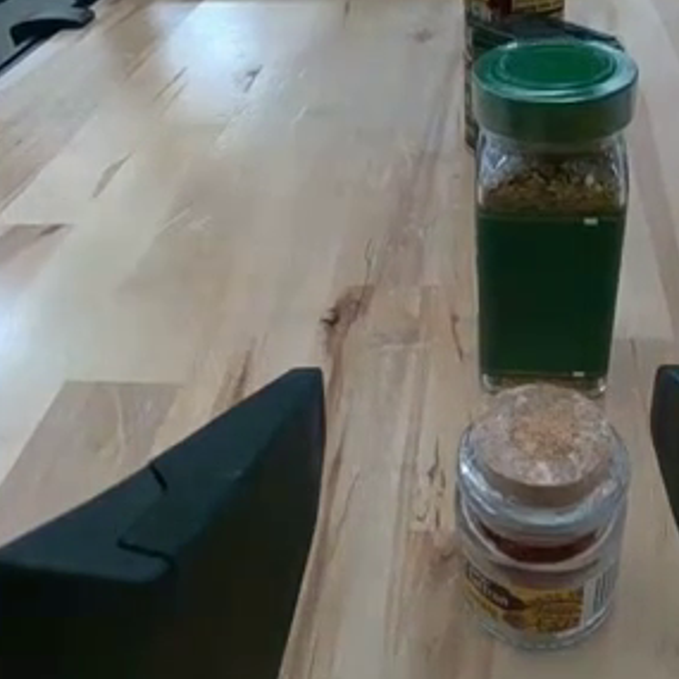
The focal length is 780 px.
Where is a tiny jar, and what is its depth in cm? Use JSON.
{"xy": [542, 511], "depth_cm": 16.8}
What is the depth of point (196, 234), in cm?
35.9
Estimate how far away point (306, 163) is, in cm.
40.5
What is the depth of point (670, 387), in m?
0.102
